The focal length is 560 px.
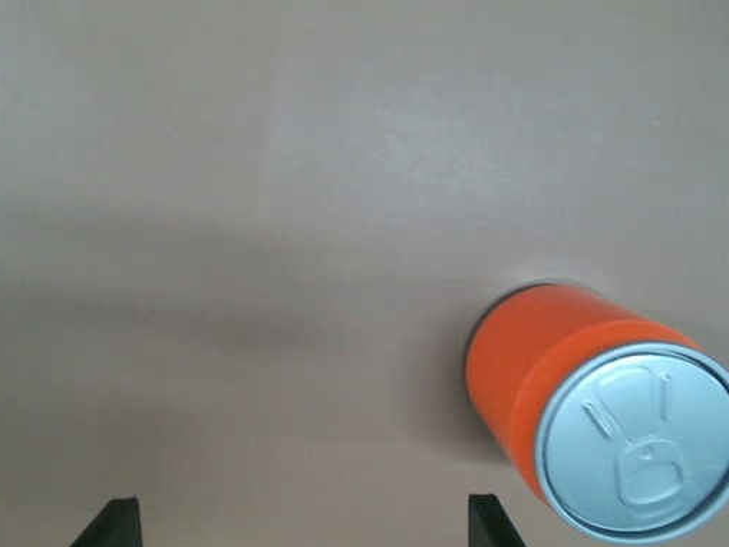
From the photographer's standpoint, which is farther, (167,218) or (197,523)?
(197,523)

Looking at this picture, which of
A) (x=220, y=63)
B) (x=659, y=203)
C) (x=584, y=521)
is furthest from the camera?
(x=659, y=203)

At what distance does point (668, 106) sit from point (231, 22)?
0.447m

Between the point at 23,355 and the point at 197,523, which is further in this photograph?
the point at 197,523

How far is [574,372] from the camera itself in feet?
1.361

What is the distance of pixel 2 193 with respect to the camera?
0.571 metres

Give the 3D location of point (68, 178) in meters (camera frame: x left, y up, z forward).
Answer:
(0.311, 0.099, 0.572)

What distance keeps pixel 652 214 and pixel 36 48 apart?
654mm

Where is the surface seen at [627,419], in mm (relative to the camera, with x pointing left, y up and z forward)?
(-197, -110, 416)

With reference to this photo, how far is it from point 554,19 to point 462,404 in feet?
1.346

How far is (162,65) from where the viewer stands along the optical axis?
0.557 m

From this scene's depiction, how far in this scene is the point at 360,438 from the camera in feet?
2.069

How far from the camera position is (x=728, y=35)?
573 mm

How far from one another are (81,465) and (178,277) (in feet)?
0.850

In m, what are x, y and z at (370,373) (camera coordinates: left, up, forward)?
(-0.007, -0.113, 0.618)

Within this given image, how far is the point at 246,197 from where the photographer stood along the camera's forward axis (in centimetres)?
58.2

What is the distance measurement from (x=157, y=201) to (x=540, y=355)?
40.8 centimetres

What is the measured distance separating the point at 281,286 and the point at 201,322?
9.8 cm

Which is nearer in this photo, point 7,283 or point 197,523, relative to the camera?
point 7,283

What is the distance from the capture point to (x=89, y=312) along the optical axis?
1.954 feet

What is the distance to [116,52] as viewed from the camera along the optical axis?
55.3cm

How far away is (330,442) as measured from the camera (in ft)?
2.069

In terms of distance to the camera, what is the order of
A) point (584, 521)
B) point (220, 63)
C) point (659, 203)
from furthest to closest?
1. point (659, 203)
2. point (220, 63)
3. point (584, 521)
